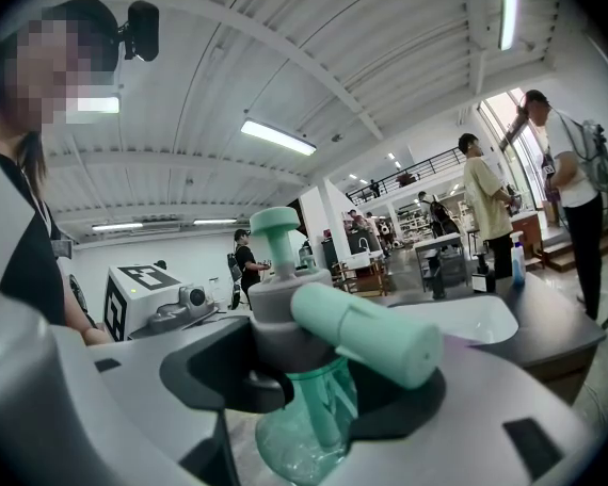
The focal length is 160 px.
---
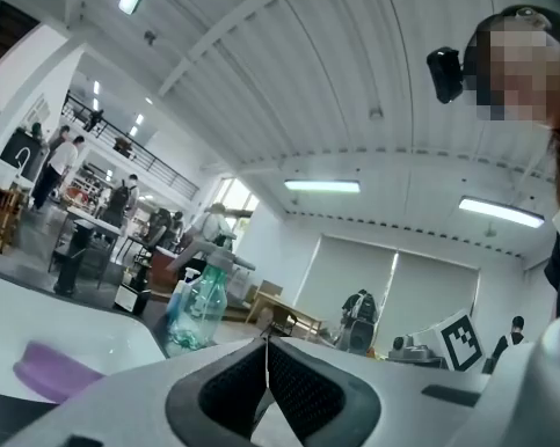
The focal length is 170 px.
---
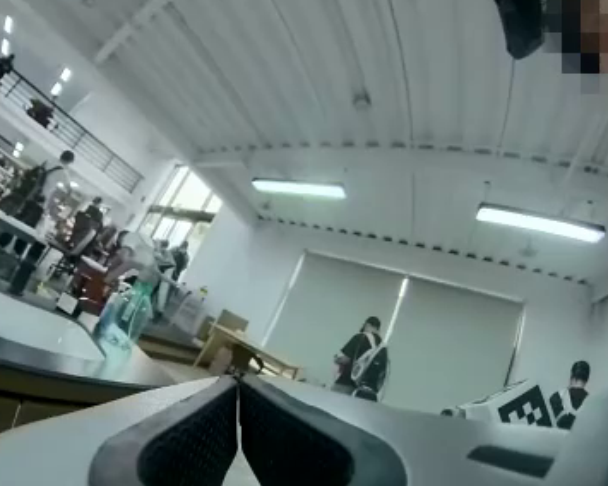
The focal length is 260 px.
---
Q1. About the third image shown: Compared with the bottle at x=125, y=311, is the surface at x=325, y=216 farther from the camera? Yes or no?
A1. yes

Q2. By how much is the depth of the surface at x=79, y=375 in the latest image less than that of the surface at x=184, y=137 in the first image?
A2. 1.22m

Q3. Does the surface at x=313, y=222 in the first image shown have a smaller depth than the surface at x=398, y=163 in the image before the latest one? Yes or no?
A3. no

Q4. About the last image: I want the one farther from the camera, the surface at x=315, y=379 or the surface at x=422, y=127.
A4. the surface at x=315, y=379

